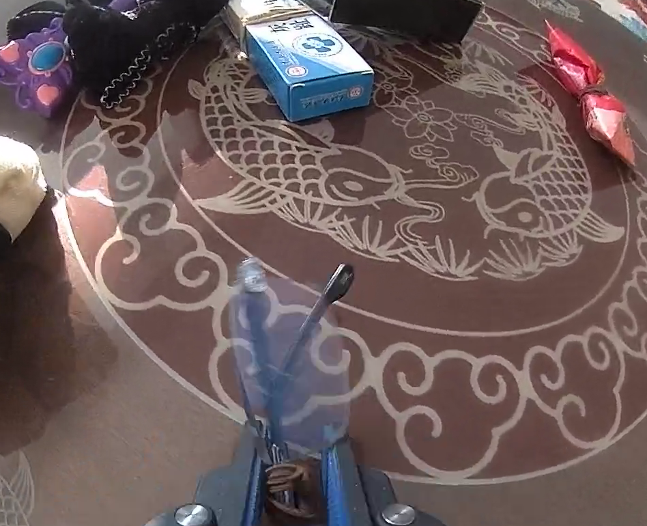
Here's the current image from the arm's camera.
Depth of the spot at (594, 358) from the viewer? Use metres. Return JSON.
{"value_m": 0.141}
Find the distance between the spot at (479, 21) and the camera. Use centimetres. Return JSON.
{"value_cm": 25.3}
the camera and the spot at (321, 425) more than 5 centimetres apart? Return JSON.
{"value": true}
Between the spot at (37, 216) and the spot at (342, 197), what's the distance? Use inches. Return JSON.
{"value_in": 5.4}
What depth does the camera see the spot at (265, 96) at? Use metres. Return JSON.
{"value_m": 0.194}
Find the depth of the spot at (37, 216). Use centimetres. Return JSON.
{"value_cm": 15.8}
